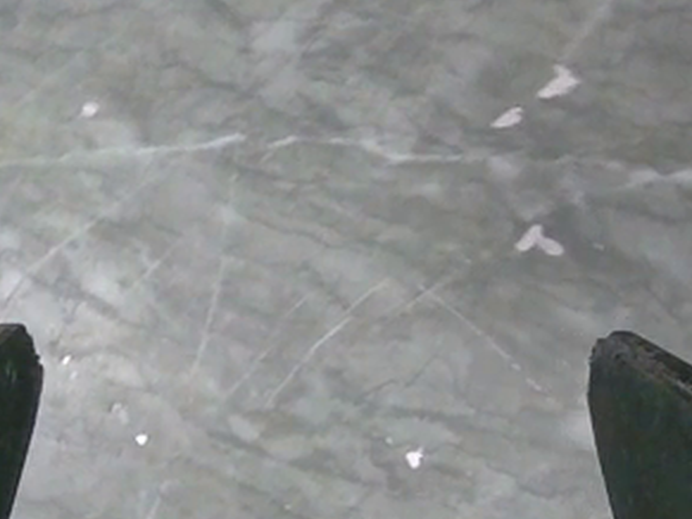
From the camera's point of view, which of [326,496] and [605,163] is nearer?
[605,163]

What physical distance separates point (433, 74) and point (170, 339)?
10.5cm

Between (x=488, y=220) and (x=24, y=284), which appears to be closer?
(x=488, y=220)

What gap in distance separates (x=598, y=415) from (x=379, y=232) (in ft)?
0.38

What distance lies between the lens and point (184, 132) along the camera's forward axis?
0.862ft

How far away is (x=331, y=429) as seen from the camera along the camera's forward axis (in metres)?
0.26

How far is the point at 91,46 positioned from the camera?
0.873 feet

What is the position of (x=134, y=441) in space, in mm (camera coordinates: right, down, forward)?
(-61, 52, 272)

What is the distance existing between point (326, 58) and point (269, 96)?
1.9 cm

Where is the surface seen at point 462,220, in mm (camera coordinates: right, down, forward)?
(31, -11, 250)

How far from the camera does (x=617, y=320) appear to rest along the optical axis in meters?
0.24

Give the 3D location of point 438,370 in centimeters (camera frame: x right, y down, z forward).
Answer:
(2.5, 3.0, 25.4)

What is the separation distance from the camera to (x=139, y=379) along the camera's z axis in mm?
270

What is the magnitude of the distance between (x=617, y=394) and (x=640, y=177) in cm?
11.6

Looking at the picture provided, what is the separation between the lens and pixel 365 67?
0.25m

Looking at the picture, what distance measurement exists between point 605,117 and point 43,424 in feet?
0.60

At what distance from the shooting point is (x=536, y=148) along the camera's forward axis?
0.804ft

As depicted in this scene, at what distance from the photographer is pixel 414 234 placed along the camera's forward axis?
0.25 metres

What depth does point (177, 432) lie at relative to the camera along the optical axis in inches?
10.60
